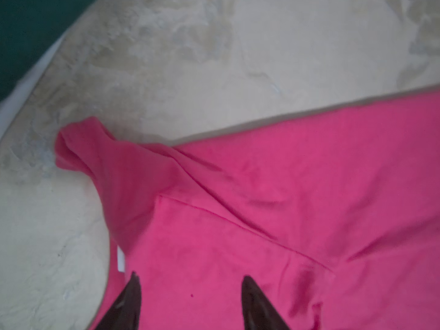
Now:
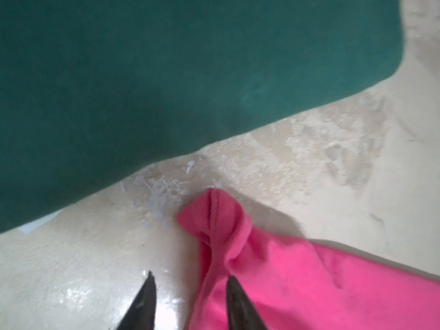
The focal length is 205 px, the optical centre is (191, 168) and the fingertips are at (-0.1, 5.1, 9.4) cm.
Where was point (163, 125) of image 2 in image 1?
out of view
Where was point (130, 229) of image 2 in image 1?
[37, 184]
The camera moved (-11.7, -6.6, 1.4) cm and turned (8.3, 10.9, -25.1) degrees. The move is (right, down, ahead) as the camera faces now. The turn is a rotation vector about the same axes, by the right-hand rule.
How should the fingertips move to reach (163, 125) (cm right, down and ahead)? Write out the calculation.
Same point in image 1: out of view, so can't triangulate
Depth ≈ 7.8 cm
Right of the camera = (x - centre x) · depth / focal length = (163 - 191) · 7.8 / 205 = -1.1 cm
Down from the camera = (y - centre y) · depth / focal length = (125 - 168) · 7.8 / 205 = -1.6 cm
From the fingertips = (right, down, depth) - fingertips = (-1.1, -1.6, 7.8) - (-0.1, 5.1, 9.4) = (-1.0, -6.7, -1.6) cm
Between the fingers? no
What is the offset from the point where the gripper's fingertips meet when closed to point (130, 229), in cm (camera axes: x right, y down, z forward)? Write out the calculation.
Same point in image 1: (37, 184)
Lens distortion: small
Without the rotation = (37, 184) rotated by (-8.3, -10.9, 25.1) degrees = (-31, 130)
Disparity in x = -31 - 130 = -161 px
Pixels from centre = -31 - 191 = -222 px
Depth = (focal length · move right - pixels from centre · move ahead) / disparity = (205 · (-11.7) - (-222) · 1.4) / (-161) = (-2398.5 - (-310.8)) / (-161) = -2087.7 / (-161) = 13.0 cm
Right of the camera ≈ -3.9 cm
Down from the camera ≈ 3.6 cm
From the fingertips = (right, down, depth) - fingertips = (-3.9, 3.6, 13.0) - (-0.1, 5.1, 9.4) = (-3.8, -1.5, 3.6) cm
Between the fingers? no
